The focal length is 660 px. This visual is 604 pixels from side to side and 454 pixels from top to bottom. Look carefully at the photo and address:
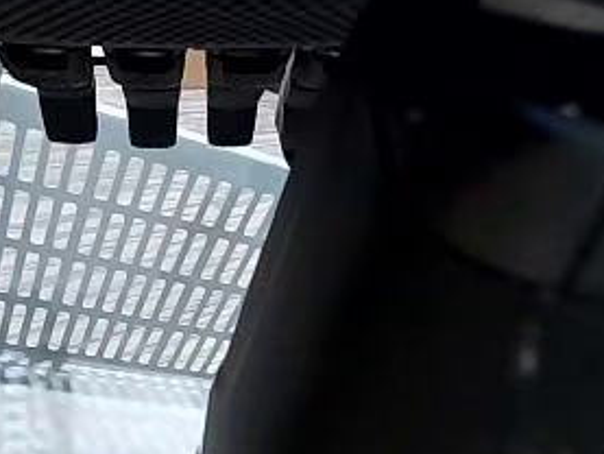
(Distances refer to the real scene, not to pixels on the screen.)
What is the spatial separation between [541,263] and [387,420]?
0.02m

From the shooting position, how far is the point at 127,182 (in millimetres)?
334

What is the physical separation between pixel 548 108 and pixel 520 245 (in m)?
0.01

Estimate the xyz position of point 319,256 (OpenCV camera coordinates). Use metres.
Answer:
(0.002, 0.003, 0.063)

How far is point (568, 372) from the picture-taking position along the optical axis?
57 mm

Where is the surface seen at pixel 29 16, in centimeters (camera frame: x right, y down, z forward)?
(-3.4, -2.7, 7.9)

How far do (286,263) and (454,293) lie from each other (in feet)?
0.06

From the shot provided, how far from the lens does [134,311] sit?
0.37 meters

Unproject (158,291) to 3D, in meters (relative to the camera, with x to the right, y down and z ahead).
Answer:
(-0.082, 0.037, 0.371)

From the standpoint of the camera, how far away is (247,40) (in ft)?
0.29

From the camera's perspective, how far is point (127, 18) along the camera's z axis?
0.265 ft

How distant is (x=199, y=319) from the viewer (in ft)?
1.28

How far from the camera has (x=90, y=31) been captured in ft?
0.28

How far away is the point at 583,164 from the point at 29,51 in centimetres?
10.4

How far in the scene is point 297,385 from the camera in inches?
2.57

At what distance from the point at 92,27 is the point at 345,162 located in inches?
1.73

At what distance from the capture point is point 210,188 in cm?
34.7

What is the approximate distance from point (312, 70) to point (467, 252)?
0.276 ft
